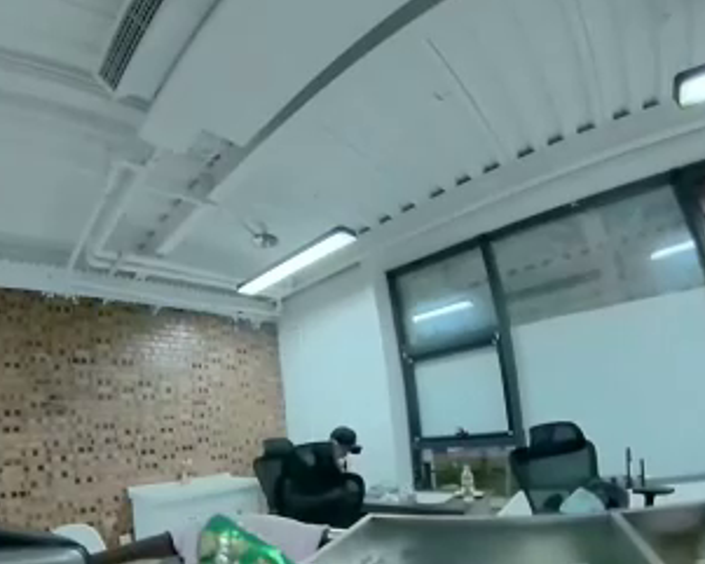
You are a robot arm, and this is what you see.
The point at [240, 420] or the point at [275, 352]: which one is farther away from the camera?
the point at [275, 352]

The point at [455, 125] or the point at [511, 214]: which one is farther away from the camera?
the point at [511, 214]

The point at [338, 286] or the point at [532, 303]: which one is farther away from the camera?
the point at [338, 286]

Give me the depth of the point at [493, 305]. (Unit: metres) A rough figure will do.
3.1 metres

